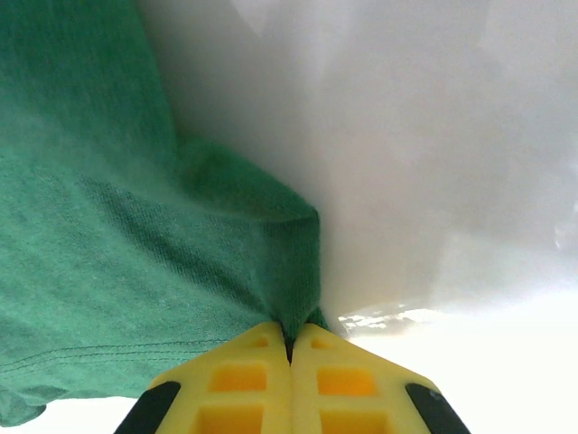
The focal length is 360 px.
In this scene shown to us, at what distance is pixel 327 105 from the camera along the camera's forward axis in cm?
6.4

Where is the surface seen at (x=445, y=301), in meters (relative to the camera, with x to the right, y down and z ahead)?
(0.037, 0.020, 0.083)

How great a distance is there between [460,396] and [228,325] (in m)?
0.069

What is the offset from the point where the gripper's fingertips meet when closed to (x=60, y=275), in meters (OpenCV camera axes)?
(-0.068, -0.017, 0.009)

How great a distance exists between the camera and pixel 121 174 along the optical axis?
3.05 inches

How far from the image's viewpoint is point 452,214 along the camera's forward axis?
0.070 metres

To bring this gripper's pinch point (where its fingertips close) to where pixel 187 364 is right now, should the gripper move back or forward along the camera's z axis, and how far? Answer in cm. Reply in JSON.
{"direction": "back", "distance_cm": 2.4}

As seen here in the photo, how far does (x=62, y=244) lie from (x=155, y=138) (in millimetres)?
49

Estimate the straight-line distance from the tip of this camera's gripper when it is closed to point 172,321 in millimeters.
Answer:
37

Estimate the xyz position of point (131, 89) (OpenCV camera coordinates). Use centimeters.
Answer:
(-3.0, -2.4, 6.7)

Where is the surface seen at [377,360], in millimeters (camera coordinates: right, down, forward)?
(18, 29, 71)

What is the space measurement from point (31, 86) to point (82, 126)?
0.011 m

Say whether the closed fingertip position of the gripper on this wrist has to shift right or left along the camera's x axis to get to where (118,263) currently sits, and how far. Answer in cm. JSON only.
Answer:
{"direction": "left", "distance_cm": 4.7}

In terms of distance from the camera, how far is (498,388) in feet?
0.310

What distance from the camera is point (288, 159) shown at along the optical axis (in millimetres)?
72

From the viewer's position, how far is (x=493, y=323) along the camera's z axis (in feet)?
0.272

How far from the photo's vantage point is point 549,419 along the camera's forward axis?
0.316ft

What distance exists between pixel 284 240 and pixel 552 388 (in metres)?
0.079

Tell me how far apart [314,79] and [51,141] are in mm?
57

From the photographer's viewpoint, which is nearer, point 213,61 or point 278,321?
point 213,61

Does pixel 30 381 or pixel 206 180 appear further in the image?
pixel 30 381

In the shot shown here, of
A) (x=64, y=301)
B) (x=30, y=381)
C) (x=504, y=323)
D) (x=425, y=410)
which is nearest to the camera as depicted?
(x=425, y=410)

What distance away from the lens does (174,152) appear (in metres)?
0.073

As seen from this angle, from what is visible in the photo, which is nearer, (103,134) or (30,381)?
(103,134)

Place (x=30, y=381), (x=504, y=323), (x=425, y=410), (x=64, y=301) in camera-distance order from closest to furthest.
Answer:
(x=425, y=410)
(x=504, y=323)
(x=64, y=301)
(x=30, y=381)

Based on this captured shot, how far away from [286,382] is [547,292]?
0.059 metres

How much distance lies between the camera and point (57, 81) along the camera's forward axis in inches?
2.64
